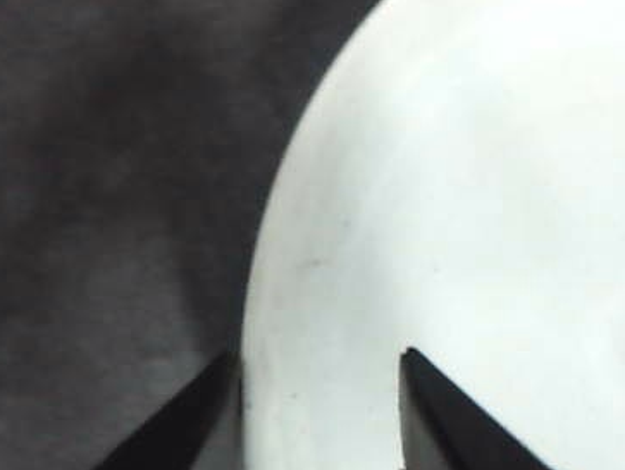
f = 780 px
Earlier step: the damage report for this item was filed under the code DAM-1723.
Query: depth from camera for the point at (618, 195)
(Unit: centimetres) Number only.
Result: 18.6
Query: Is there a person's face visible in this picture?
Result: No, there isn't.
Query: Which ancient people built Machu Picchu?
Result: The Inca
Query: Quick one: depth of the white plate seen at (569, 221)? (Unit: centimetres) Number only.
Result: 18.1
Query: How far do you reckon the white plate seen at (569, 221) is from the point at (586, 434)? (Unit: centimetres) Number only.
Result: 5.0
Query: At what distance from the camera does the point at (448, 350) appear? (Unit: centimetres) Number only.
Result: 17.1
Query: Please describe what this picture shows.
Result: A close view of a smooth white surface with a curved edge and a few small dark specks, next to a dark grey surface, with two dark gripper fingers reaching in from the bottom.
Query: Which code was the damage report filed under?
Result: The damage report was filed under DAM-1723.
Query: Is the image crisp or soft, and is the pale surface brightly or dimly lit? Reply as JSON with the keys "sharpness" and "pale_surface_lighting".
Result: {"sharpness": "soft", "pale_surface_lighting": "bright"}
